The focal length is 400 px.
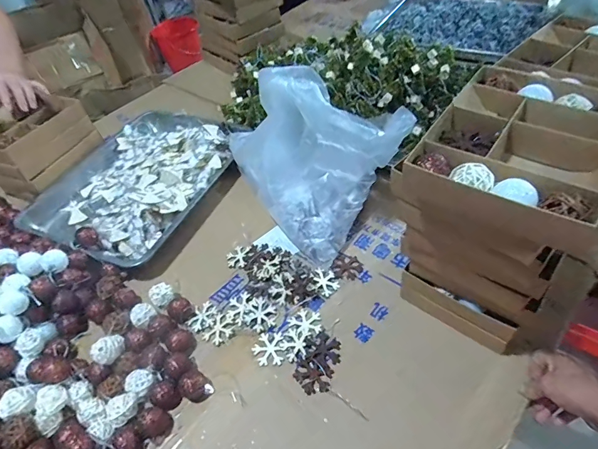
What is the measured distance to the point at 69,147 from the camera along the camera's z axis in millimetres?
847

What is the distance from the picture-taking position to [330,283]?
668 millimetres

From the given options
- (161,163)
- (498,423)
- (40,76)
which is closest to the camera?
(498,423)

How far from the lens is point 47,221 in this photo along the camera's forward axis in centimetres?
81.1

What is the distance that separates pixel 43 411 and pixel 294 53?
88.2 centimetres

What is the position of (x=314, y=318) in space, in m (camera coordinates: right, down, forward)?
(0.025, 0.149, 0.630)

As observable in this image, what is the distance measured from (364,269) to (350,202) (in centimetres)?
12.1

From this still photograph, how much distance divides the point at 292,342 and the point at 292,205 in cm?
22.5

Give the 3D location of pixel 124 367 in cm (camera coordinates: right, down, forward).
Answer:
(-24.8, 20.3, 56.5)

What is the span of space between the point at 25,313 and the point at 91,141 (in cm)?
44.2

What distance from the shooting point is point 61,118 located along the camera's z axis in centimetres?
82.7

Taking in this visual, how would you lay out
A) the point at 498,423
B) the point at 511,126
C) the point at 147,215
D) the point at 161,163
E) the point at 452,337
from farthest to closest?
1. the point at 161,163
2. the point at 147,215
3. the point at 452,337
4. the point at 498,423
5. the point at 511,126

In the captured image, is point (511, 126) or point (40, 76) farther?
point (40, 76)

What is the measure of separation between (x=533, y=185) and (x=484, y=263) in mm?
122

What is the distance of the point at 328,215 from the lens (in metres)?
0.680

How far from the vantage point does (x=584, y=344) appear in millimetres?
1190

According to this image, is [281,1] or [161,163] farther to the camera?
[281,1]

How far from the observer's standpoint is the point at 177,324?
0.630m

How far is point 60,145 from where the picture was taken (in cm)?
83.1

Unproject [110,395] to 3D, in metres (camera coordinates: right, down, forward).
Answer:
(-0.257, 0.233, 0.542)

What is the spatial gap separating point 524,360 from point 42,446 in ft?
2.129

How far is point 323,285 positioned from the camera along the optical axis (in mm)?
666
